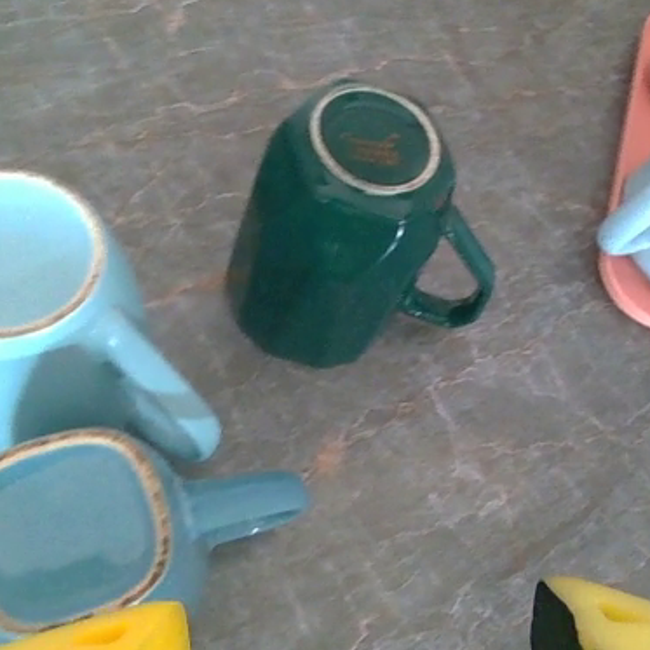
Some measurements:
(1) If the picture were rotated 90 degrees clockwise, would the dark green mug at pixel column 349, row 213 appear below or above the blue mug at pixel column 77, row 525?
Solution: below
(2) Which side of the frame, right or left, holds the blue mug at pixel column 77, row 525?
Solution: left
